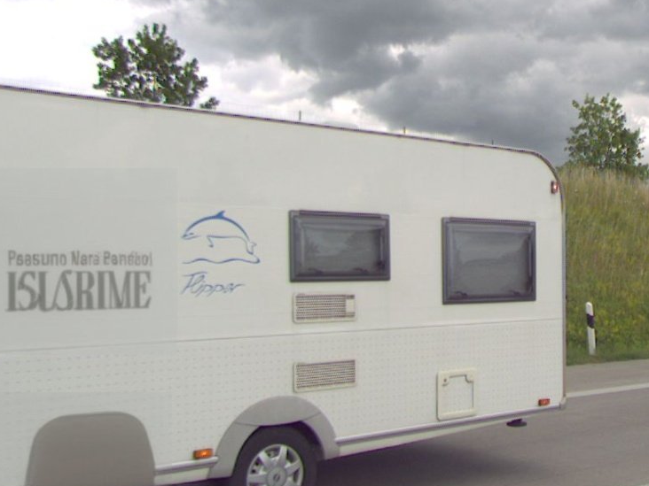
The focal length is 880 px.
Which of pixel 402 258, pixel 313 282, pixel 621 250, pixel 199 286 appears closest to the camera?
pixel 199 286

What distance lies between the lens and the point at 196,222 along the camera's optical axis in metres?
5.31

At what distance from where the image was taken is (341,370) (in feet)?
18.8

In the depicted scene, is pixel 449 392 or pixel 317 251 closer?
pixel 317 251

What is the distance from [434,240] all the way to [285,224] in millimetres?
1192

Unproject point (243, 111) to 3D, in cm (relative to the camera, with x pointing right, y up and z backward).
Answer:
(-46, 74, -535)

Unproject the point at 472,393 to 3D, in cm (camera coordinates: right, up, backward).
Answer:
(108, -106, -632)

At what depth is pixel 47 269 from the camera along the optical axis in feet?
15.7

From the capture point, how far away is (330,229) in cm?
573

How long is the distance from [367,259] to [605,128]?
41.4 metres

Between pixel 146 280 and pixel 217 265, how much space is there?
455 mm

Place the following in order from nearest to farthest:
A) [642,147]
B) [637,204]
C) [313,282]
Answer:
[313,282] < [637,204] < [642,147]

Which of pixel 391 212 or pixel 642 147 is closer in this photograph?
pixel 391 212

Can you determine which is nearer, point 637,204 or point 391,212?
point 391,212

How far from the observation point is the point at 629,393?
10957 millimetres

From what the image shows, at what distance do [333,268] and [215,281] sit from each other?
31.7 inches

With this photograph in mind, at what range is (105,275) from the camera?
17.2 feet

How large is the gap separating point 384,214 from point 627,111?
42.4m

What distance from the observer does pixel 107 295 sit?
5192mm

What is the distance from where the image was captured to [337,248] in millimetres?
5764

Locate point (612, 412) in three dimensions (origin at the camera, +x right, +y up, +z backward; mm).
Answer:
(3210, -1830, -9434)

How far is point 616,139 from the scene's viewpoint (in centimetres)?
4425

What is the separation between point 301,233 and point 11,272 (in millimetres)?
1690
